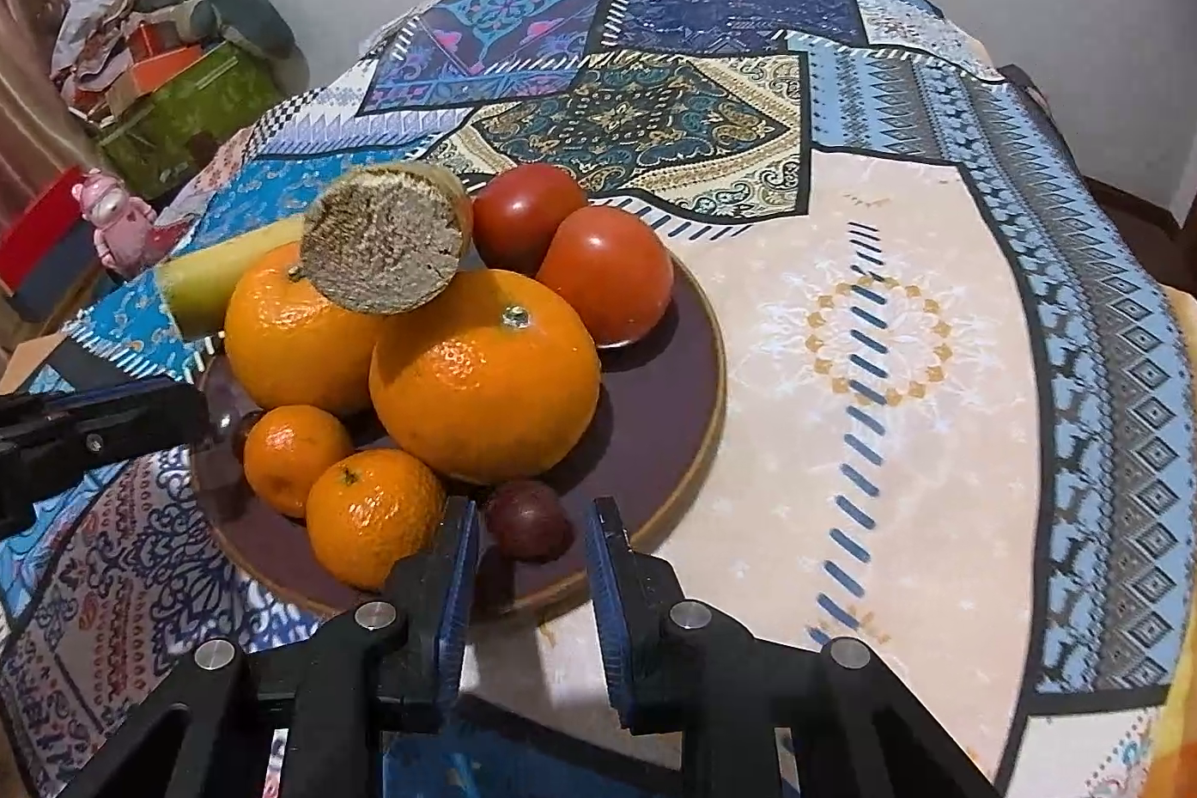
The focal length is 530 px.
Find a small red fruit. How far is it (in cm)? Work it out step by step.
Position in the image: (605, 261)
Opposite edges: (563, 221), (657, 323)
Span in pixels = √((657 - 563)² + (323 - 221)²) = 139 px
True span ≈ 4.5 cm
Depth = focal length · true span / span in pixels = 530 · 4.5 / 139 = 17.2 cm
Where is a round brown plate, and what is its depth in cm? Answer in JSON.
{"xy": [648, 447], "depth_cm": 15.3}
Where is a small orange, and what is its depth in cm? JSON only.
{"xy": [376, 506], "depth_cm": 12.2}
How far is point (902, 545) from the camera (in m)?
0.118
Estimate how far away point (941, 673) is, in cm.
9.3
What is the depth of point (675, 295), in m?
0.186
